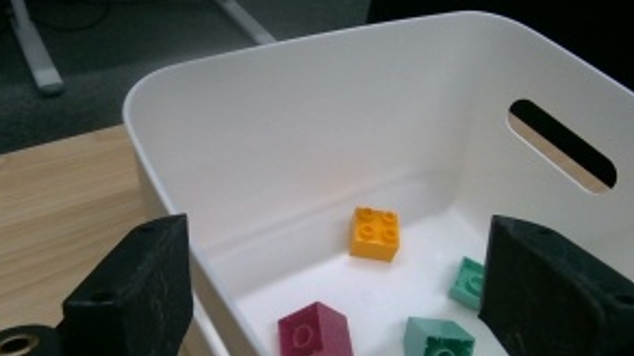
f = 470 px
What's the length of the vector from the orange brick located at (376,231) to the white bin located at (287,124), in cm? 10.3 centimeters
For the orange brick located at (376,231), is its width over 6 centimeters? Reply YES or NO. NO
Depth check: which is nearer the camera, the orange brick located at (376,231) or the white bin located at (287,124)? the white bin
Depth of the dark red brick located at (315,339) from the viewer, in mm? 260 millimeters
